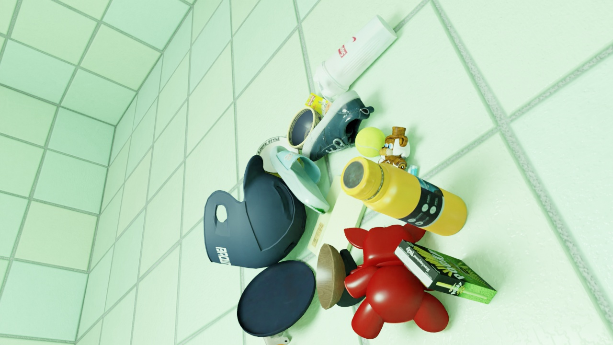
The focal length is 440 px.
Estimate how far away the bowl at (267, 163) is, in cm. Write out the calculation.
Edge pixels: (287, 139), (263, 169)
Actual size parallel to the image plane ≈ 10.3 cm
Size in the image = √((287 − 263)² + (169 − 139)²) = 38 px
Distance = focal length × actual size ÷ size in the image = 440 × 10.3 ÷ 38 = 119.3 cm
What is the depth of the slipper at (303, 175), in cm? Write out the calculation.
Edge pixels: (276, 146), (326, 212)
Actual size parallel to the image plane ≈ 19.6 cm
Size in the image = √((326 − 276)² + (212 − 146)²) = 83 px
Distance = focal length × actual size ÷ size in the image = 440 × 19.6 ÷ 83 = 103.9 cm
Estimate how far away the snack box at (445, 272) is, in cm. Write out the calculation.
Edge pixels: (395, 254), (496, 290)
Actual size parallel to the image plane ≈ 15.9 cm
Size in the image = √((496 − 395)² + (290 − 254)²) = 107 px
Distance = focal length × actual size ÷ size in the image = 440 × 15.9 ÷ 107 = 65.4 cm
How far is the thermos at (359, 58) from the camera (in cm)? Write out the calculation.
Edge pixels: (319, 91), (390, 27)
Actual size parallel to the image plane ≈ 23.2 cm
Size in the image = √((390 − 319)² + (91 − 27)²) = 96 px
Distance = focal length × actual size ÷ size in the image = 440 × 23.2 ÷ 96 = 106.3 cm
